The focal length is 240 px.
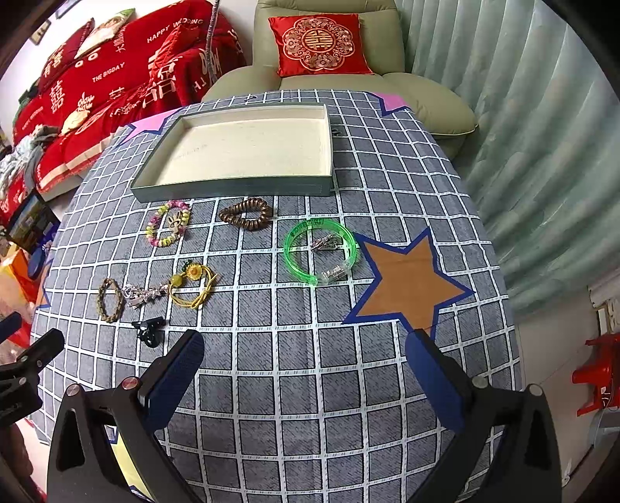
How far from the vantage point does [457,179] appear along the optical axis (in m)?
0.319

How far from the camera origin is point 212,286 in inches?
9.49

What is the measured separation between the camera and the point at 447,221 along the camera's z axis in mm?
284

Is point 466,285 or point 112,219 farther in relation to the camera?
point 112,219

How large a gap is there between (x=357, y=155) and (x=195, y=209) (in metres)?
0.252

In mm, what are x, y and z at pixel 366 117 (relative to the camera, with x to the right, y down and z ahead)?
(126, -295, 401)

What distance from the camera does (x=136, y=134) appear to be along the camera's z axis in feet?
1.359

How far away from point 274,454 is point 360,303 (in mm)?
172

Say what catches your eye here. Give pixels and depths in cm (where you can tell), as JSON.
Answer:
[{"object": "red stool", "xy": [597, 371]}, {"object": "green bangle", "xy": [320, 251]}, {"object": "tray", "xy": [233, 187], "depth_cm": 28.2}]

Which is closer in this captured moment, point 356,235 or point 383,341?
point 383,341

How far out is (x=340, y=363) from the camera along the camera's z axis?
0.676 ft

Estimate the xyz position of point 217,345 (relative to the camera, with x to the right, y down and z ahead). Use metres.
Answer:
(-0.084, 0.079, 0.214)

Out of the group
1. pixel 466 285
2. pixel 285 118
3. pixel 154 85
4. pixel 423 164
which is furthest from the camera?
pixel 154 85

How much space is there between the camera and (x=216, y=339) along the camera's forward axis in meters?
0.216

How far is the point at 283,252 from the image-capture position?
258 mm

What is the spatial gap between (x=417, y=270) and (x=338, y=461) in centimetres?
21.7

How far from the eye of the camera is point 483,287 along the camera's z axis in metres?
0.236

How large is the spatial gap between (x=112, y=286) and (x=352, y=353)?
0.305 meters
